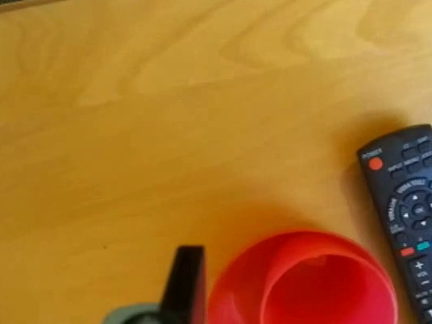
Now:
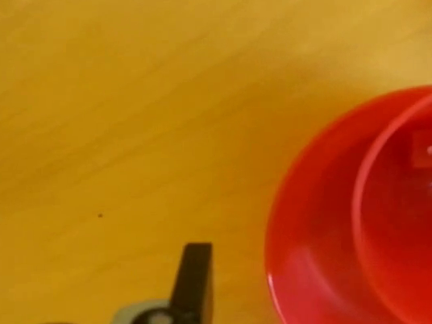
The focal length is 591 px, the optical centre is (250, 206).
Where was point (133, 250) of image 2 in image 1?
[121, 272]
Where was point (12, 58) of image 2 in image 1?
[67, 138]
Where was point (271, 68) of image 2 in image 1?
[232, 181]
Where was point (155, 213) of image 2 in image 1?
[140, 253]
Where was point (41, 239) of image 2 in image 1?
[61, 254]
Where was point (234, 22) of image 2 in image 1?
[216, 148]
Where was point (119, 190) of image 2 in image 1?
[120, 234]
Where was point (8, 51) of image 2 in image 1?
[65, 134]
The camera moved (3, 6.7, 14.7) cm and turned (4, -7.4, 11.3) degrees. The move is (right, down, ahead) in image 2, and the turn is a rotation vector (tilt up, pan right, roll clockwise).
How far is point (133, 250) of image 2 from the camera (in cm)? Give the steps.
In image 1: (121, 272)
Lens distortion: small
With the camera's turn undone = (121, 272) rotated by (-4, 7.4, -11.3) degrees = (217, 329)
Disparity in x = 217 - 133 = 84 px
Pixels from centre = 217 - 250 = -33 px
Depth = (focal length · move right - pixels from centre · move ahead) / disparity = (591 · 3 - (-33) · 14.7) / 84 = (1773 - (-485.1)) / 84 = 2258.1 / 84 = 26.9 cm
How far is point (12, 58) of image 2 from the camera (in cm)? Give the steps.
In image 1: (67, 138)
Lens distortion: small
With the camera's turn undone = (67, 138) rotated by (-4, 7.4, -11.3) degrees = (143, 209)
Disparity in y = 209 - 58 = 151 px
Pixels from centre = 209 - 206 = 3 px
Depth = (focal length · move down - pixels from centre · move ahead) / disparity = (591 · 6.7 - 3 · 14.7) / 151 = (3959.7 - 44.1) / 151 = 3915.6 / 151 = 25.9 cm
